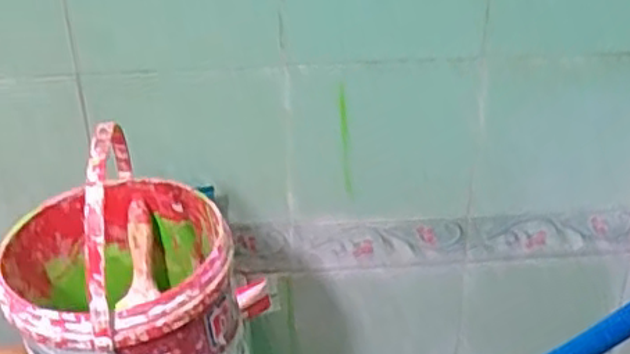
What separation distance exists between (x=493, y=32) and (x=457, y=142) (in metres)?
0.17

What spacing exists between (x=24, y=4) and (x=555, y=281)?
694 mm

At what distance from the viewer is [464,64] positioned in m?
0.95

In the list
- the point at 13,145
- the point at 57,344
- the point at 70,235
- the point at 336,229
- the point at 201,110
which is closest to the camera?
the point at 57,344

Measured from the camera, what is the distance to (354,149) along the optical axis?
3.365ft

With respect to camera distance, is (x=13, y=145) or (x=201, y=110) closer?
(x=201, y=110)

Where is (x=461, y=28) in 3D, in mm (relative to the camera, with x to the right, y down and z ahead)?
(166, -168, 915)

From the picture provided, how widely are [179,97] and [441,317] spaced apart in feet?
1.45

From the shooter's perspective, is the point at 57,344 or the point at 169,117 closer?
the point at 57,344

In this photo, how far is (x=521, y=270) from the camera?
3.307 feet

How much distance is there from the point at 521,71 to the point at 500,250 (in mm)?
219

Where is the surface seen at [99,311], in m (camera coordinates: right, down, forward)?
(-0.151, 0.094, 0.565)

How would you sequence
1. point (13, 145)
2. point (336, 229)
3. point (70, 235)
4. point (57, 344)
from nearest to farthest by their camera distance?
point (57, 344) → point (70, 235) → point (336, 229) → point (13, 145)

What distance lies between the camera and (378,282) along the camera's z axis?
3.342 ft

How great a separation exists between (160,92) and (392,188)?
331mm

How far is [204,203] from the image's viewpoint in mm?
711

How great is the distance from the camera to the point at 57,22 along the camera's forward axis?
0.79 metres

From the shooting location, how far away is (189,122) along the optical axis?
109.7 cm

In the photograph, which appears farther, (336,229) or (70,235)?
(336,229)

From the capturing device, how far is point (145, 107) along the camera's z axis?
1.04 metres

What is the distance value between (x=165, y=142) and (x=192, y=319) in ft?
1.89

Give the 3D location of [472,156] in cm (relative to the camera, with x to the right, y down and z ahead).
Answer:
(20.9, -2.7, 106.7)

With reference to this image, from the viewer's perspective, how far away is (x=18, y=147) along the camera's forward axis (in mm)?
1253
